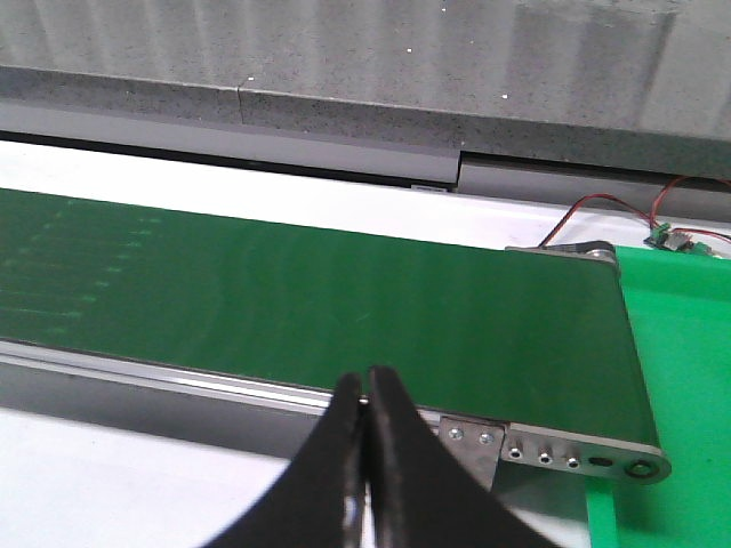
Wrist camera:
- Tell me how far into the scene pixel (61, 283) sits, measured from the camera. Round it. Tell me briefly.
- Pixel (61, 283) sits 37 cm from the camera.
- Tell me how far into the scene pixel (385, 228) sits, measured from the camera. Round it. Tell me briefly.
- Pixel (385, 228) sits 54 cm from the camera.
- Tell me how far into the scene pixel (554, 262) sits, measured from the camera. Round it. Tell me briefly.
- Pixel (554, 262) sits 40 cm from the camera.
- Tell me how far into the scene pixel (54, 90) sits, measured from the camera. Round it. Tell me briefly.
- Pixel (54, 90) sits 60 cm from the camera.
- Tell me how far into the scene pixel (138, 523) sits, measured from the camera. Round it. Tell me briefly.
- Pixel (138, 523) sits 32 cm from the camera.
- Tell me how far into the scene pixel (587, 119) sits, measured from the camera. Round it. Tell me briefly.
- Pixel (587, 119) sits 53 cm from the camera.
